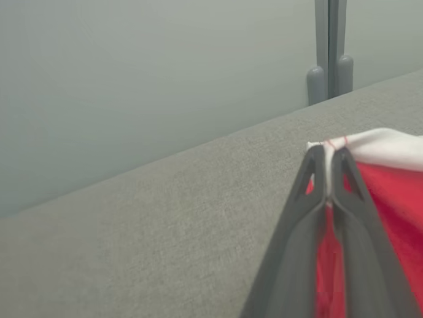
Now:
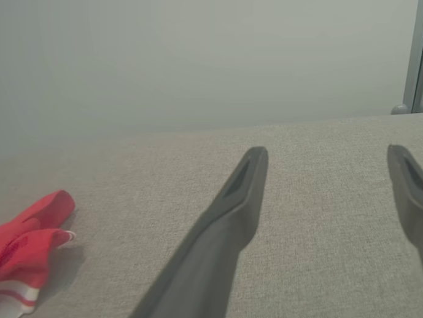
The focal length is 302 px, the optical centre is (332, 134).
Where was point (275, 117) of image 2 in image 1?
[160, 119]
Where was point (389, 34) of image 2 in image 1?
out of view
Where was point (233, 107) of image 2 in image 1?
[95, 122]
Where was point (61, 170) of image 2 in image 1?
out of view
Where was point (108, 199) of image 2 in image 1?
out of view
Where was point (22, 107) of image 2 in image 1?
out of view
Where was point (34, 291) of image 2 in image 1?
out of view
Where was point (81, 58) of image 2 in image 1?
out of view
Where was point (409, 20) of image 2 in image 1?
out of view
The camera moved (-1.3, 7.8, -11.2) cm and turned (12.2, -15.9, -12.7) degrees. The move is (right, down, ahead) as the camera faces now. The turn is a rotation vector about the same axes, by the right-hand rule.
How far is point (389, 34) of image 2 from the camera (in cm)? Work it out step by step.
Same point in image 1: out of view, so can't triangulate
Depth by eye ≈ 63.0 cm
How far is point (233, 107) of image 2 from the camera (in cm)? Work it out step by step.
Same point in image 1: (95, 122)
Lens distortion: too large to triangulate
Depth by eye ≈ 64.0 cm
